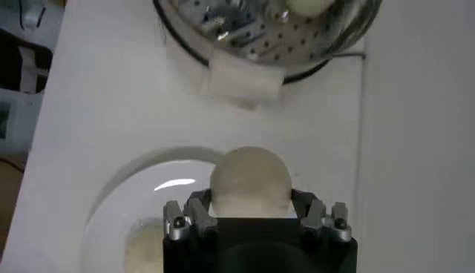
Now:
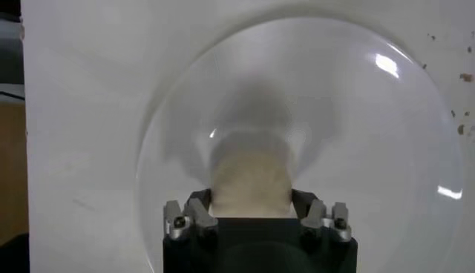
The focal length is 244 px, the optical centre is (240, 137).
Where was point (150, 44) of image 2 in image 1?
[105, 161]
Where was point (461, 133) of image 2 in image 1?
hidden
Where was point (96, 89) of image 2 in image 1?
[67, 184]
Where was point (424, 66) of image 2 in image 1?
hidden
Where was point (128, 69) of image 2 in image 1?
[89, 174]
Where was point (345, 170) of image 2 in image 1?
hidden
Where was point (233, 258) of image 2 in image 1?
on the gripper
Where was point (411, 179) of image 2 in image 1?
hidden
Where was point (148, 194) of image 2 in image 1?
[85, 252]
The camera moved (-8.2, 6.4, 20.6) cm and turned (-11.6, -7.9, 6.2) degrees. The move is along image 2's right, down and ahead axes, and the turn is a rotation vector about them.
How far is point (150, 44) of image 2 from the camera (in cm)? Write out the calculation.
Match in image 1: (105, 161)
Lens distortion: small
With the camera's turn undone = (105, 161) rotated by (11.6, 7.9, -6.2) degrees = (147, 123)
Parallax in y = 123 - 44 = 79 px
Pixels from centre = 123 - 137 = -14 px
Depth = (focal length * move down - pixels from centre * move ahead) / parallax = (244 * 6.4 - (-14) * 20.6) / 79 = (1561.6 - (-288.4)) / 79 = 1850 / 79 = 23.4 cm
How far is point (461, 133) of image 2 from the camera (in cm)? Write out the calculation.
Match in image 1: hidden, so can't triangulate
Depth ~ 26.8 cm
